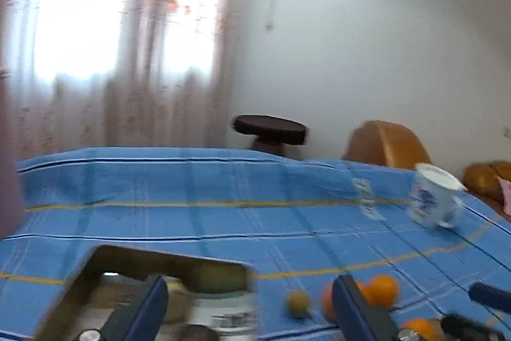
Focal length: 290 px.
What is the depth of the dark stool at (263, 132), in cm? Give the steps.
True span ≈ 56.0 cm
Opposite edges: (233, 126), (304, 142)
Apparent span = √((304 - 233)² + (142 - 126)²) = 73 px
Depth = focal length × true span / apparent span = 290 × 56.0 / 73 = 222.5 cm
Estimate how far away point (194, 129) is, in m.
2.106
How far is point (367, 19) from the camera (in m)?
1.961
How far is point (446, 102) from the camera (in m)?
2.030
